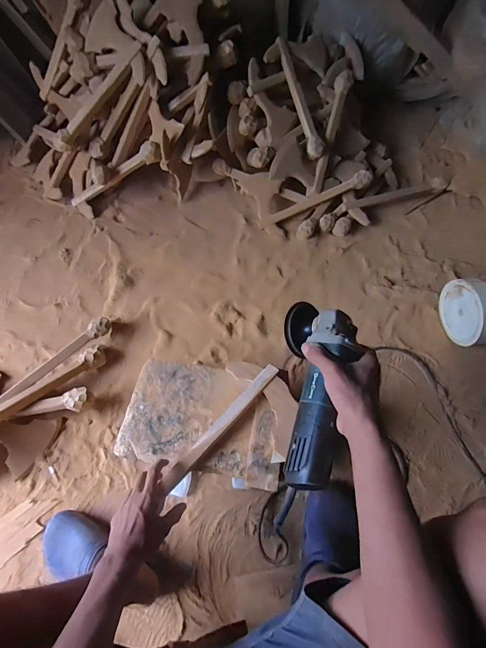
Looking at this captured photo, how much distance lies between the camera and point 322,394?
43.9 cm

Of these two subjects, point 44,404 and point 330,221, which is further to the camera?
point 330,221

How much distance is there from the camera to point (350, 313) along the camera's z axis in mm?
917

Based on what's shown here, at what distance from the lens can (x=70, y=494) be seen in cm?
73.9

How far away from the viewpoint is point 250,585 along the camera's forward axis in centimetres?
65.6

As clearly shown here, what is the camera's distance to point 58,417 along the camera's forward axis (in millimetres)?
815

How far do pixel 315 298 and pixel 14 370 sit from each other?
858 mm

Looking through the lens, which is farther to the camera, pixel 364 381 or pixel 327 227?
pixel 327 227

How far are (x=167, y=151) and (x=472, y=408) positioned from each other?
1.089m

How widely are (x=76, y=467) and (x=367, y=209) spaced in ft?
3.714

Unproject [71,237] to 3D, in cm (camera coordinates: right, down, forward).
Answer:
(-55.9, -28.1, 105.6)

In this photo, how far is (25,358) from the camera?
881 millimetres

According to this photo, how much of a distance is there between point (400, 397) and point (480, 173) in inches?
30.81

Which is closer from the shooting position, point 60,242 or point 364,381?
point 364,381

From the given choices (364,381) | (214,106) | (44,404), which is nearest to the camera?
(364,381)

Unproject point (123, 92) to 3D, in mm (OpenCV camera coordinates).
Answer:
(-345, -668, 932)

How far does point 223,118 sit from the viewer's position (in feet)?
3.409

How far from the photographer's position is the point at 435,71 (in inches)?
40.30

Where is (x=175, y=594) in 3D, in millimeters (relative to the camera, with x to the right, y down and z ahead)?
(-138, 550, 659)

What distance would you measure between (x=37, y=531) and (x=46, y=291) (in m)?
0.623

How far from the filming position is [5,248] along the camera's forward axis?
3.404 ft

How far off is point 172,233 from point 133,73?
43.6cm

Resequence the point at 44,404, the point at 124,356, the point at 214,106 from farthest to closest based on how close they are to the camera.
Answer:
the point at 214,106
the point at 124,356
the point at 44,404
